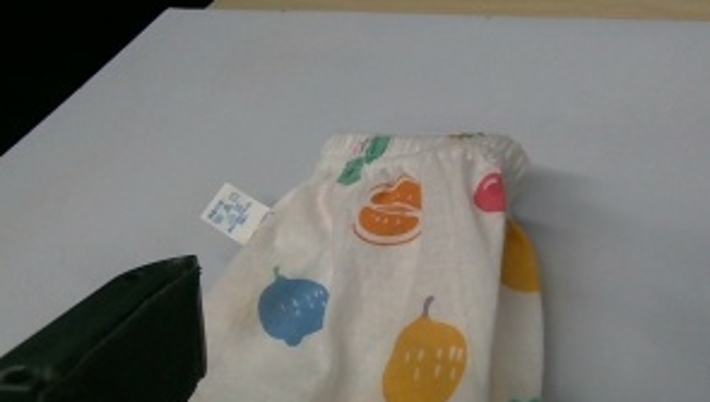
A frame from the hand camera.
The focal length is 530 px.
Prompt: Tell me how far into the scene the surface at x=703, y=352 sits, measured from the camera. I need it in inches. Leave out the unit.
Response: 5

Prompt: Is the surface at x=179, y=246 or the surface at x=99, y=172 the nearer one?
Response: surface at x=179, y=246

Prompt: How far is it from the surface at x=179, y=246 over to the surface at x=537, y=330? I need it in inches. Leave out the unit.
Response: 8

Prompt: Give the depth of the surface at x=119, y=179 relative to the camera. I need it in inches. Leave out the unit.
Response: 15

